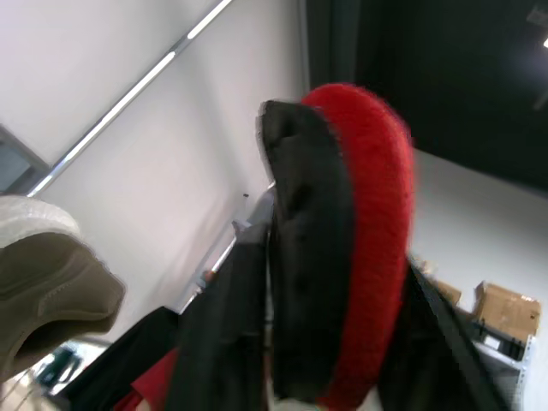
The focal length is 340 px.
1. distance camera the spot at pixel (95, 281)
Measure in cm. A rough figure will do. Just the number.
20
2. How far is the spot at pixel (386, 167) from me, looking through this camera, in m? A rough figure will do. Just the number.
0.06
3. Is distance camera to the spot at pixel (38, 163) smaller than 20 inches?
No.
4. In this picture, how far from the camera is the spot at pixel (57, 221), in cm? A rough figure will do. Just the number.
22
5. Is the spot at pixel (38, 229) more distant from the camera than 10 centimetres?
Yes.
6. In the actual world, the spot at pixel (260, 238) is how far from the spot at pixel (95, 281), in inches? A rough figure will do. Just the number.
6
